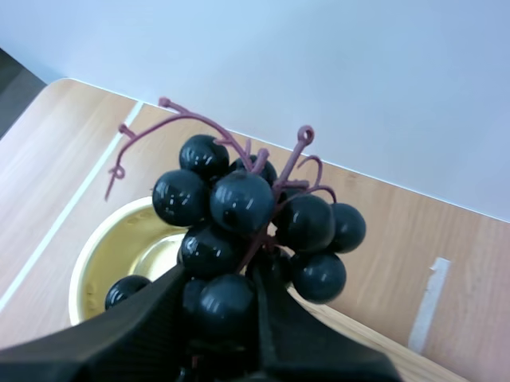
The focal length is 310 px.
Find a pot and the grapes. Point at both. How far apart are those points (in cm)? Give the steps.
Pot: at (120, 255), depth ≈ 33.8 cm
Grapes: at (248, 227), depth ≈ 10.5 cm
Gap in the image plane ≈ 15.7 cm
Depth gap = 33.8 - 10.5 = 23.3 cm
Distance = √(gap in the image plane² + depth gap²) = √(15.7² + 23.3²) = 28.1 cm
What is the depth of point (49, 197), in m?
0.448
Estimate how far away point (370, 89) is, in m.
0.226
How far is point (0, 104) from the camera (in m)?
1.138
